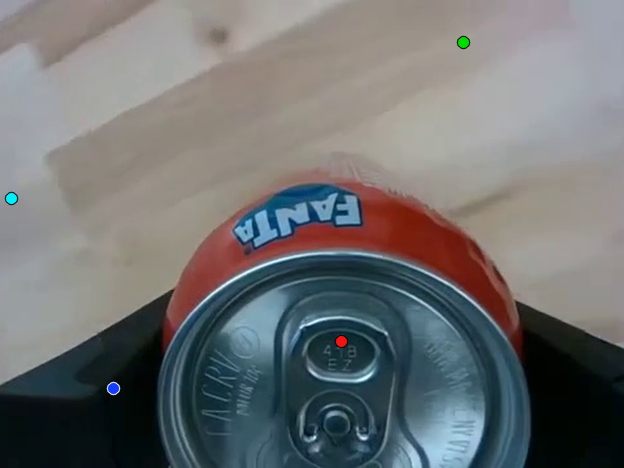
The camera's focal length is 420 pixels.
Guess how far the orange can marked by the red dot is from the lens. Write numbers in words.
seven centimetres

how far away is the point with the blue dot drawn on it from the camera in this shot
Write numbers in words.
six centimetres

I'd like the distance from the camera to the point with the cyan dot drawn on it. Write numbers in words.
nineteen centimetres

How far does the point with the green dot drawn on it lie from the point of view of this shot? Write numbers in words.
sixteen centimetres

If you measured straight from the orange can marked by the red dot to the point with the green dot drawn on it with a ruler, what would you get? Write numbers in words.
fourteen centimetres

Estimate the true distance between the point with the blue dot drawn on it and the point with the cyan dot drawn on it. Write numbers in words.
seventeen centimetres

